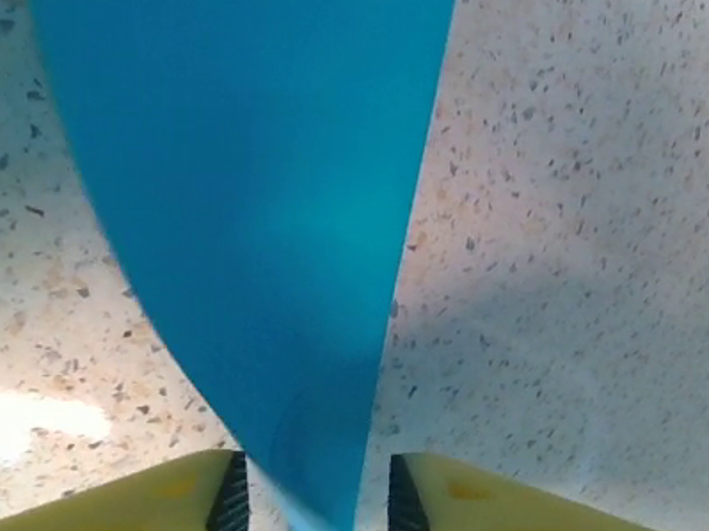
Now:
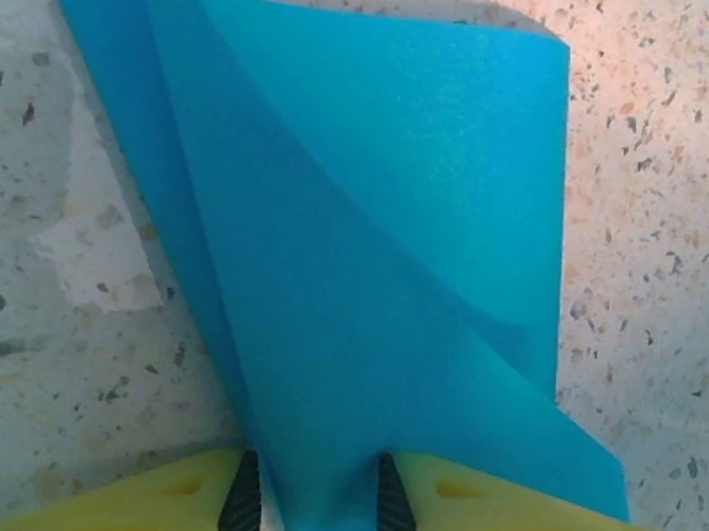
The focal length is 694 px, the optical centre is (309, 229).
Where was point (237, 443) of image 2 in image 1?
on the gripper
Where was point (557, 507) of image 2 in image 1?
on the gripper
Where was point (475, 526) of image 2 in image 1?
on the gripper
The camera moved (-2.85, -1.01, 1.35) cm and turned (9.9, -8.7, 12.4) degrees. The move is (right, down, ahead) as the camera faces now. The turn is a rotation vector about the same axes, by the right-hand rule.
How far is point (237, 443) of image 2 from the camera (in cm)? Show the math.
In image 1: it moves with the camera, so can't triangulate
Estimated depth ≈ 9.4 cm
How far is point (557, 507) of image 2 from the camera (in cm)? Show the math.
In image 1: it moves with the camera, so can't triangulate
Estimated depth ≈ 7.2 cm
